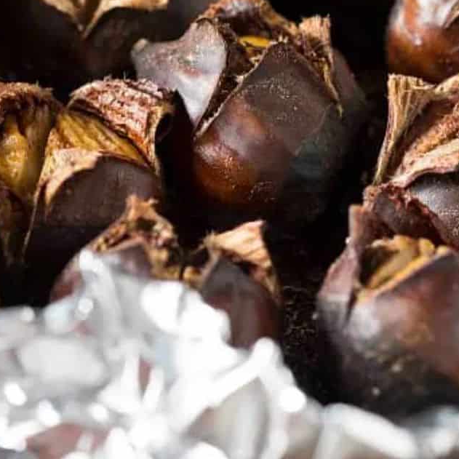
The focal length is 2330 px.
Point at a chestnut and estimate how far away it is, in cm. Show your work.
Position in the image: (258, 111)
Opposite edges: (216, 4), (300, 224)
Size in the image = √((300 - 216)² + (224 - 4)²) = 235 px
Real size ≈ 3.0 cm
Depth = focal length · real size / size in the image = 2330 · 3.0 / 235 = 29.7 cm
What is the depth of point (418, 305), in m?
0.267
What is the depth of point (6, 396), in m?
0.260
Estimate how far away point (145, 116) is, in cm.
29.5
